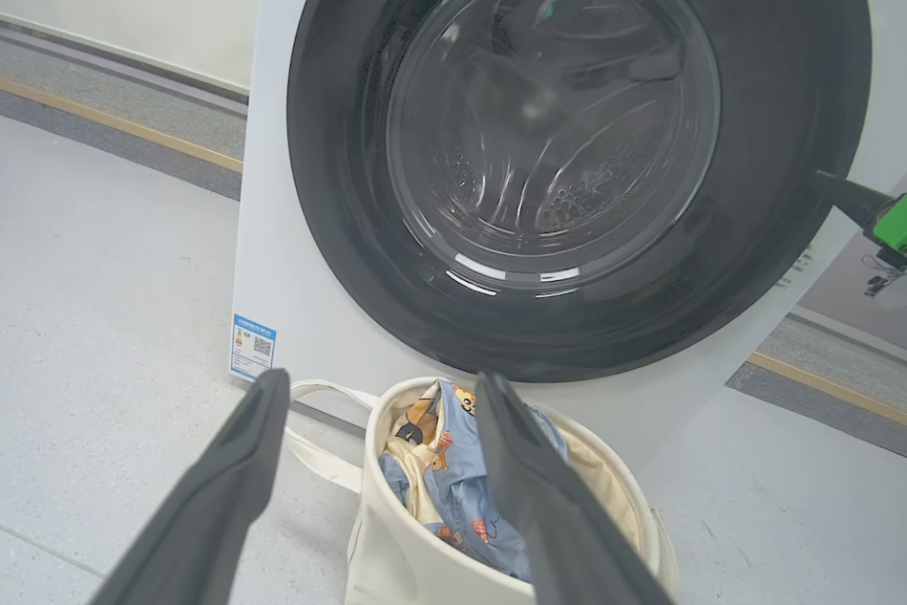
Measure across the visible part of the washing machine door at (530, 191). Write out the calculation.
Actual span: about 45.3 cm
Endpoints: (297, 191), (819, 191)
Span in the image = 819 - 297 = 522 px
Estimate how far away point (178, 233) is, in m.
1.098
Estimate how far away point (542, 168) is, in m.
0.466
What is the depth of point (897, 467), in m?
1.005
